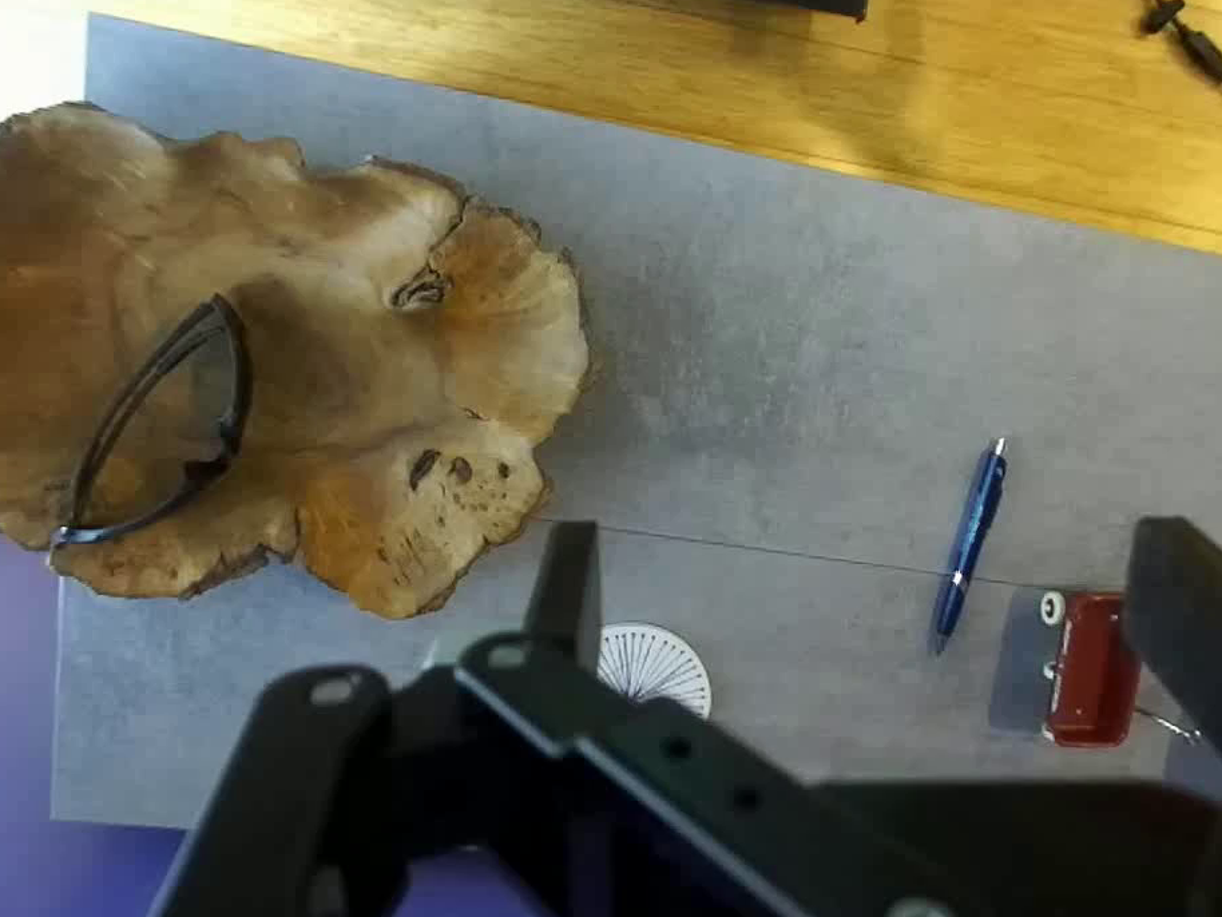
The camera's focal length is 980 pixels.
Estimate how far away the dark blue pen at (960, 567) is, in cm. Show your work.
Physical size ≈ 14.1 cm
Endpoints: (932, 652), (1003, 439)
Size in pixels = √((1003 − 932)² + (652 − 439)²) = 225 px
Distance from the camera = focal length × physical size / size in pixels = 980 × 14.1 / 225 = 61.4 cm
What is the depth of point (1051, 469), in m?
0.599
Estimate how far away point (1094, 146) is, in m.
1.382
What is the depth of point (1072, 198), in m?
1.396
